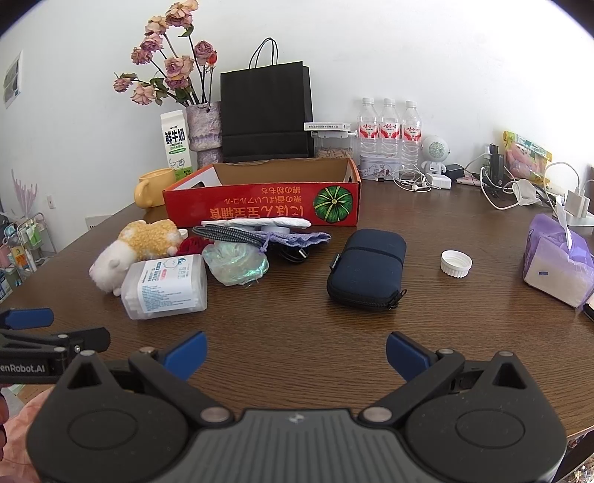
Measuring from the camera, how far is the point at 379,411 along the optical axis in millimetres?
57

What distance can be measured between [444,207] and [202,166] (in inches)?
27.07

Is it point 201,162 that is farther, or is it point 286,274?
point 201,162

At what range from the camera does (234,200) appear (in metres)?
0.416

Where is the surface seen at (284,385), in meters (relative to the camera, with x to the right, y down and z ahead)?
(-0.010, 0.086, 0.191)

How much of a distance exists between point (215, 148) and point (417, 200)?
58.6cm

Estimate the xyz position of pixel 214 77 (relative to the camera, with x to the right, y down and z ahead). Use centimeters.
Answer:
(-27.3, -62.1, 71.5)

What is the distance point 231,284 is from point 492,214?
1.742ft

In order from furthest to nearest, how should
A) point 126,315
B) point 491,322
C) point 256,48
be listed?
point 256,48 > point 126,315 > point 491,322

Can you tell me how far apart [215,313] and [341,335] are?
0.406ft

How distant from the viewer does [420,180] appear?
2.144 ft

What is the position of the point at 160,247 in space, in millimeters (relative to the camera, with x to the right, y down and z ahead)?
(-171, -26, 314)

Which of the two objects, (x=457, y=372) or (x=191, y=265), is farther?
(x=191, y=265)

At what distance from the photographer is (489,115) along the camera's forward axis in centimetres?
60.2

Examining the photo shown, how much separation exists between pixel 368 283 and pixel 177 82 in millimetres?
725

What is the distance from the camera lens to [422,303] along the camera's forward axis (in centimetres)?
25.9

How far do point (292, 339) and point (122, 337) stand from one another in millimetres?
172

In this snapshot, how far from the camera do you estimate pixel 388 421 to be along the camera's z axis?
0.173ft

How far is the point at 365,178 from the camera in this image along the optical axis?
0.680 meters

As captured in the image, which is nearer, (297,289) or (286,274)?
(297,289)

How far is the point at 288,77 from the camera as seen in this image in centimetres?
60.0

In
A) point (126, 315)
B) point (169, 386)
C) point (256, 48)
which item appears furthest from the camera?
point (256, 48)

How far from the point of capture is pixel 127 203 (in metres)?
1.044
